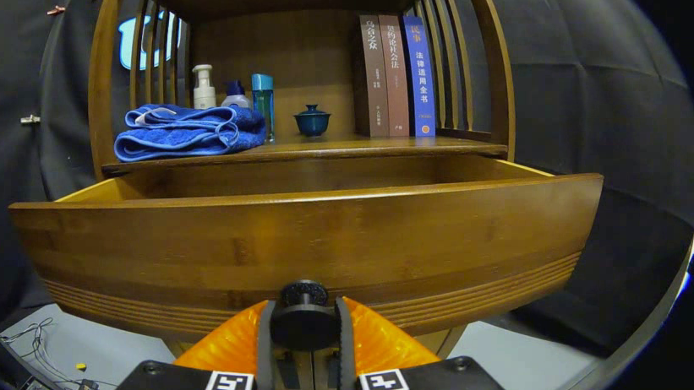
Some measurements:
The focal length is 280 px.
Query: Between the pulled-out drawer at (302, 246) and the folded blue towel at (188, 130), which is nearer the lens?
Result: pulled-out drawer
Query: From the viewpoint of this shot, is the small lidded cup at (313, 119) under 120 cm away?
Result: Yes.
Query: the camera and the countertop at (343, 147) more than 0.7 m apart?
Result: No.
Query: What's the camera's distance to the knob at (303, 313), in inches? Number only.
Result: 4.6
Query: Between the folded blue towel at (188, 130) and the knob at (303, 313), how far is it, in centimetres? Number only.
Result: 26.8
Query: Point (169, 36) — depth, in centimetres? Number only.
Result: 39.7
